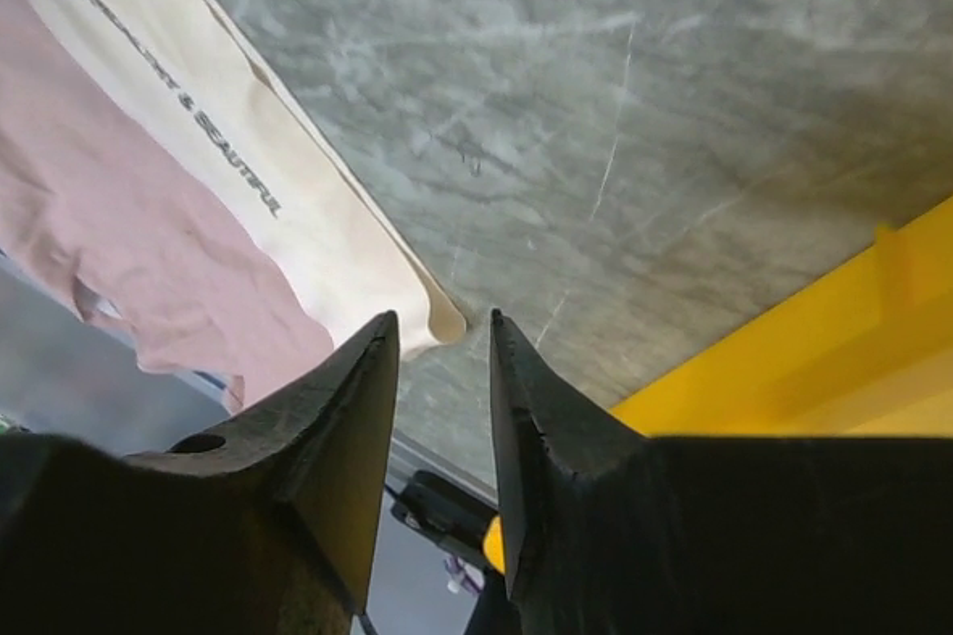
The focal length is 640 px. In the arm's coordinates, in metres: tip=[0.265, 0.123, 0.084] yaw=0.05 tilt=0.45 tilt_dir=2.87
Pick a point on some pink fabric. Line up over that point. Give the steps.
Pink fabric: at (62, 179)
Going straight down, the gripper lands at: (546, 165)
Offset right in the picture ≈ -0.261 m
Offset up in the picture ≈ -0.081 m
Picture right, in the arm's axes = (cos(yaw), sin(yaw)) = (cos(0.05), sin(0.05)) = (0.999, 0.050)
Picture up, in the arm's axes = (-sin(yaw), cos(yaw)) = (-0.050, 0.999)
Move = offset right · picture right + offset up · picture up = -0.261 · (0.999, 0.050) + (-0.081) · (-0.050, 0.999) = (-0.257, -0.094) m
Goal = tip + move = (0.265, 0.123) + (-0.257, -0.094) = (0.008, 0.029) m
Length of the move = √((-0.257)² + (-0.094)²) = 0.274 m
Lined up before the move (within 0.02 m)? 0.274 ≥ 0.02, so no
